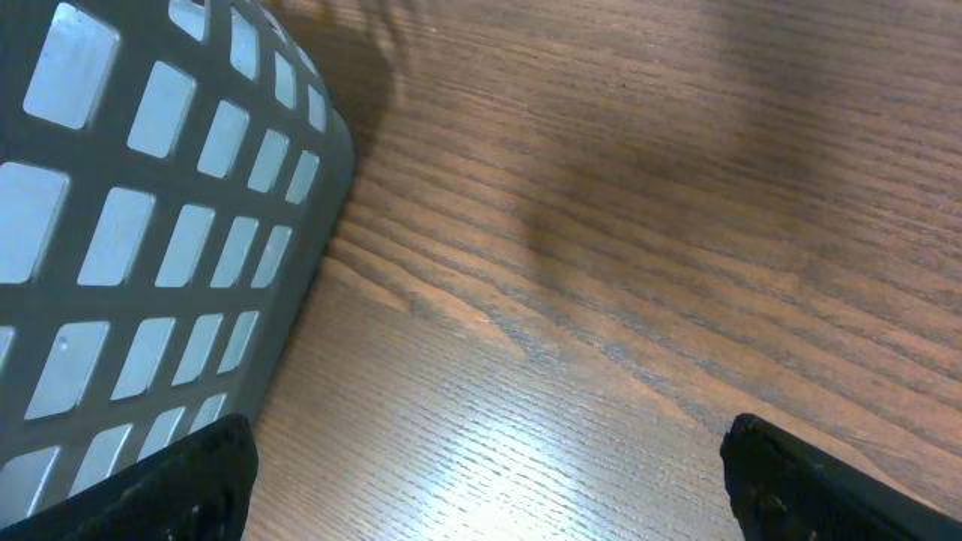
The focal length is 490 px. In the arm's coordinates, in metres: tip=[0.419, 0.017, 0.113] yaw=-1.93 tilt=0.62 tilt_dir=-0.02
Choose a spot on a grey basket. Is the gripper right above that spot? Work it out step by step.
Grey basket: pixel (152, 256)
Spot straight below the gripper: (543, 383)
Error right in the picture ≈ -0.090 m
Error up in the picture ≈ 0.040 m
Picture right, in the arm's axes = (cos(yaw), sin(yaw)) = (cos(-1.93), sin(-1.93)) = (-0.352, -0.936)
Picture up, in the arm's axes = (-sin(yaw), cos(yaw)) = (0.936, -0.352)
Move = error right × picture right + error up × picture up = -0.090 × (-0.352, -0.936) + 0.040 × (0.936, -0.352) = (0.069, 0.070) m
New position = tip + move = (0.419, 0.017) + (0.069, 0.070) = (0.488, 0.087) m
Length of the move = √(0.069² + 0.070²) = 0.098 m
Lined up (within 0.02 m)? 0.098 ≥ 0.02, so no
